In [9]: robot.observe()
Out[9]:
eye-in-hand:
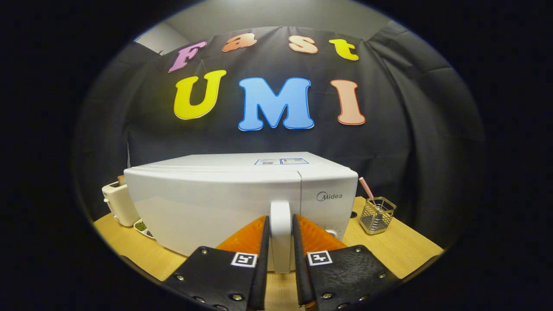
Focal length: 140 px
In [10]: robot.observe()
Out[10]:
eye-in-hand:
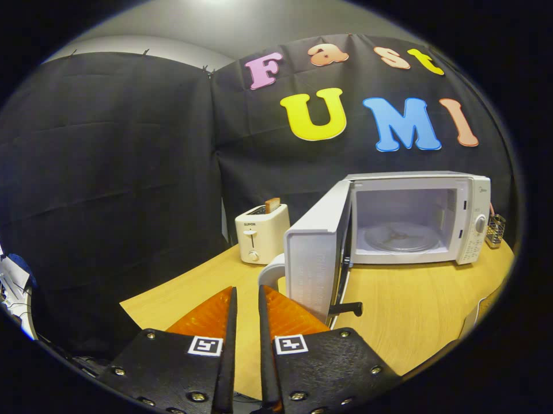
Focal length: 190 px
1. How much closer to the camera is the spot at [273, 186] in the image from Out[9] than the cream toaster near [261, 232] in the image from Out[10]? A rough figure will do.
14 in
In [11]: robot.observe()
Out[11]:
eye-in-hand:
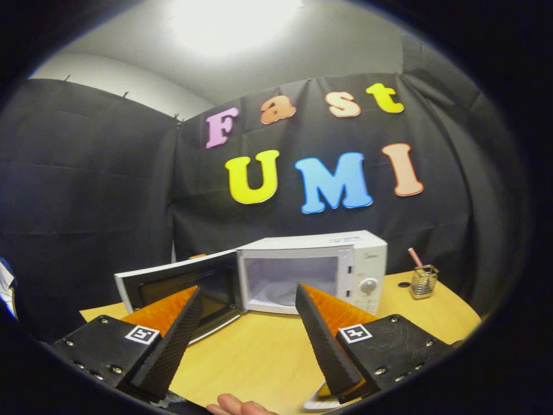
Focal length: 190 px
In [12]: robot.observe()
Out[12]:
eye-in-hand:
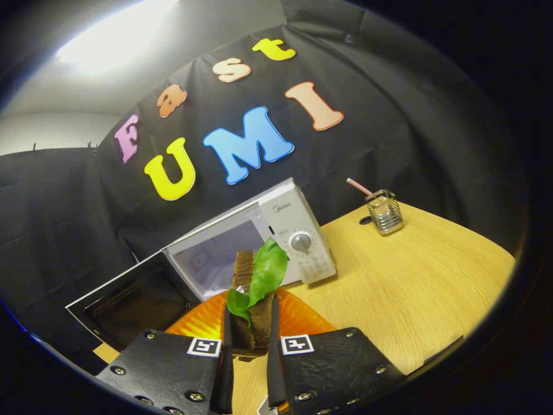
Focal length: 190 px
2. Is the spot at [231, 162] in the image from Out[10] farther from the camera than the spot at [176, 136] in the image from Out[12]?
Yep
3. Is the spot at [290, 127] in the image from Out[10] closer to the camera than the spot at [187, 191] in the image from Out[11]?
Yep
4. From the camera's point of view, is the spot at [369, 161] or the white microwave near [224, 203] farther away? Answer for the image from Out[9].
The spot at [369, 161]
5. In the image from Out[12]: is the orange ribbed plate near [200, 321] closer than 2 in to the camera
Nope
